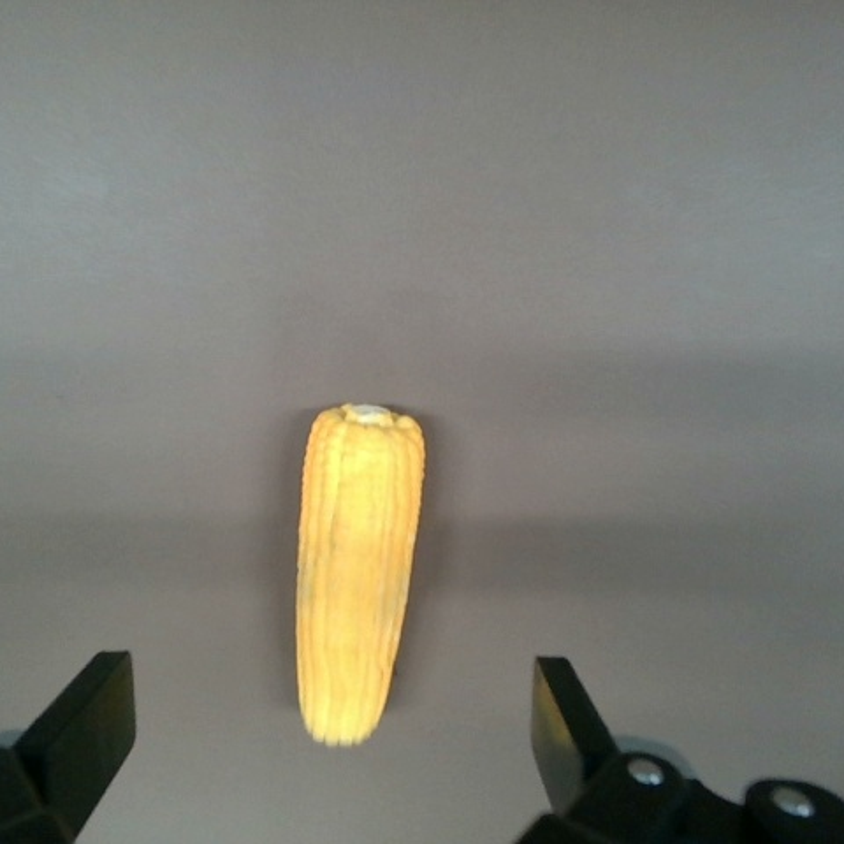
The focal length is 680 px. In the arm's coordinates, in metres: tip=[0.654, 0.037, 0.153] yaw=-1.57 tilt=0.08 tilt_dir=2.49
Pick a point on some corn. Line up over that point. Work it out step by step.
Corn: pixel (366, 452)
Going straight down, the gripper lands at: (368, 523)
Error right in the picture ≈ -0.001 m
Error up in the picture ≈ 0.028 m
Picture right, in the arm's axes = (cos(yaw), sin(yaw)) = (cos(-1.57), sin(-1.57)) = (0.001, -1.000)
Picture up, in the arm's axes = (-sin(yaw), cos(yaw)) = (1.000, 0.001)
Move = error right · picture right + error up · picture up = -0.001 · (0.001, -1.000) + 0.028 · (1.000, 0.001) = (0.028, 0.001) m
Target = tip + move = (0.654, 0.037) + (0.028, 0.001) = (0.682, 0.038) m
Distance to move = √(0.028² + 0.001²) = 0.028 m
Lined up before moving (within 0.02 m)? 0.028 ≥ 0.02, so no
